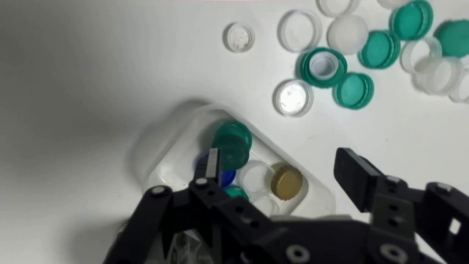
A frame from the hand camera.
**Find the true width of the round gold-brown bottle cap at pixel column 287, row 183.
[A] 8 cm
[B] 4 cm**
[B]

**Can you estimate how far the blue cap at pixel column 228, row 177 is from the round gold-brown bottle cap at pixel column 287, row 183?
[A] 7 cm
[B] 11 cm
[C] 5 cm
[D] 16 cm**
[A]

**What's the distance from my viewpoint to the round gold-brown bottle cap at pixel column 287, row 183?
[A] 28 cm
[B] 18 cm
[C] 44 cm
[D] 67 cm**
[A]

